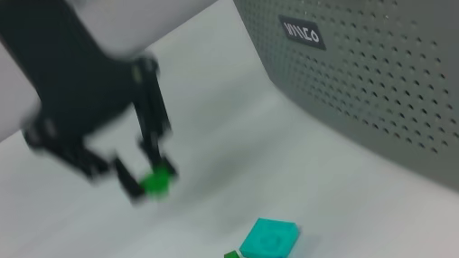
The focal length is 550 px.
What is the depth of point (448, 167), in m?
0.341
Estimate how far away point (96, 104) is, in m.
0.322
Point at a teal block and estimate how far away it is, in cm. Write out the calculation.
Location: (270, 240)
Edges: (246, 238), (294, 244)
Apparent span = √((294 − 246)² + (244 − 238)²) = 48 px
Real span ≈ 3.5 cm
Distance from the camera = focal length × real span ÷ apparent span = 550 × 3.5 ÷ 48 = 40.1 cm
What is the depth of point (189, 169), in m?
0.525
